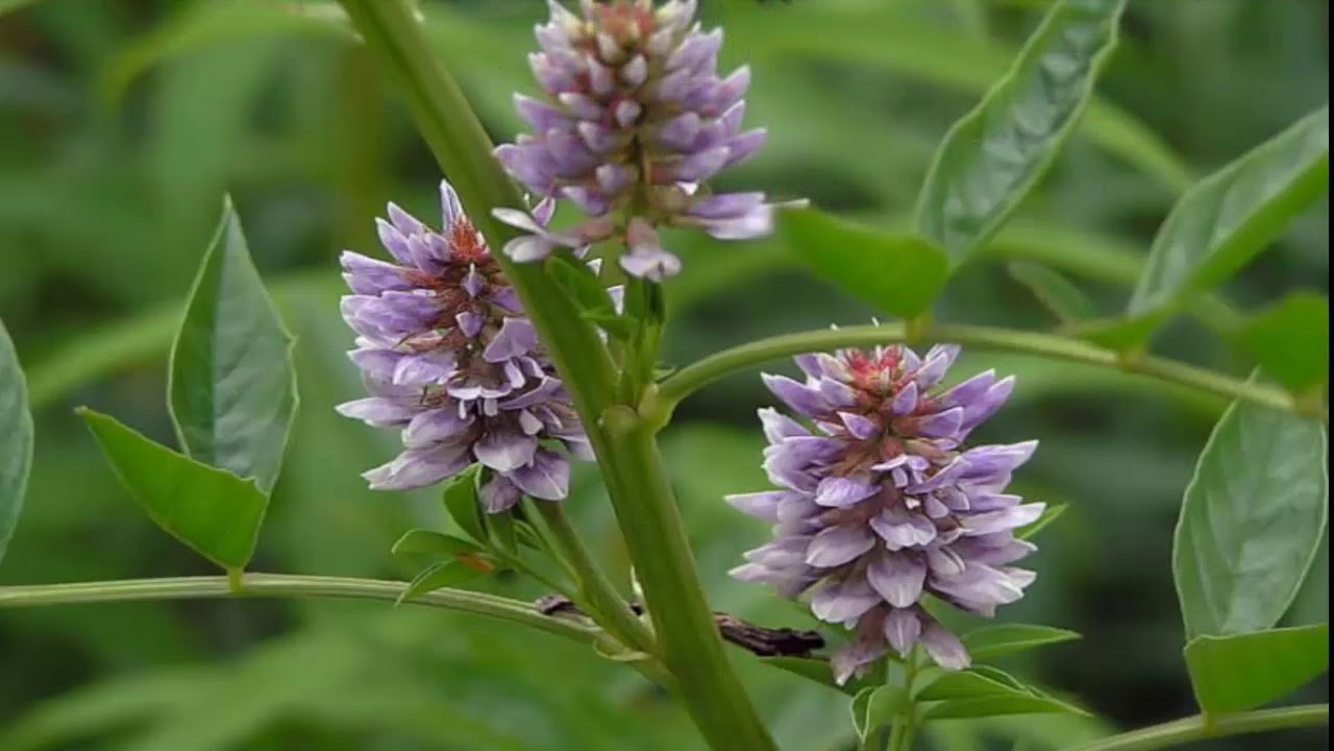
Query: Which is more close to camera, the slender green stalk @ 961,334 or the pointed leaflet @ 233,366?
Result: The slender green stalk.
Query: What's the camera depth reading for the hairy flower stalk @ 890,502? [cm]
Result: 31.9 cm.
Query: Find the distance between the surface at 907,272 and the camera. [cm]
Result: 27.9 cm.
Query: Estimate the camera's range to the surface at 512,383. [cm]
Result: 31.2 cm.
